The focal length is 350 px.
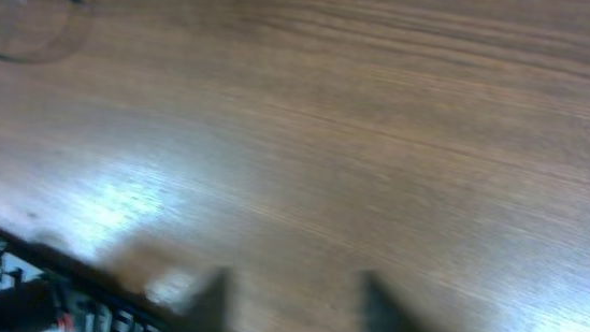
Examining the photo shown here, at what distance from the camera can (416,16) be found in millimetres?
282

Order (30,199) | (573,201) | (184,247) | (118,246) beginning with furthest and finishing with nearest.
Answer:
(30,199) > (118,246) > (184,247) > (573,201)

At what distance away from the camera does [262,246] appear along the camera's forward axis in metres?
0.34

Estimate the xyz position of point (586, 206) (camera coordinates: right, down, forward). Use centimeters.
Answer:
(21.0, 2.9, 24.7)

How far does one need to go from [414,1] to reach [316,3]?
0.280 feet

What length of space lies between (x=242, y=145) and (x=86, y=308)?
0.27 m

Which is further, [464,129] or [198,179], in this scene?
[198,179]

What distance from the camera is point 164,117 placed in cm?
38.2

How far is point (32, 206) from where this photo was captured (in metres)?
0.47

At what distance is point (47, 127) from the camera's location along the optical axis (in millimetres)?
453

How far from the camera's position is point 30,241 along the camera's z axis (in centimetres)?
47.7

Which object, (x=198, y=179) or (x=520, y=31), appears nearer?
(x=520, y=31)

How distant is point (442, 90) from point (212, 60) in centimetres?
22.3

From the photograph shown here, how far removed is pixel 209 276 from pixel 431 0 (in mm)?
335

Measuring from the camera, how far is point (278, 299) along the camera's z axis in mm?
342

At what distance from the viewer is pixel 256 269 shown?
35.0 centimetres

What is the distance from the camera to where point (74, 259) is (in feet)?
1.46

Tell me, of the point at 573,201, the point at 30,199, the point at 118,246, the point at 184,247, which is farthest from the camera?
the point at 30,199

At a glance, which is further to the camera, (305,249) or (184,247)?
(184,247)

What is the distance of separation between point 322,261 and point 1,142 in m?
0.48

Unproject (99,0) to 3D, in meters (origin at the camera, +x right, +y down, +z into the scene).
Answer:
(-0.233, -0.197, 0.410)

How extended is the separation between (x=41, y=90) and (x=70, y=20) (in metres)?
0.10

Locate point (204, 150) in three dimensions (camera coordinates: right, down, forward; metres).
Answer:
(-0.094, -0.016, 0.365)
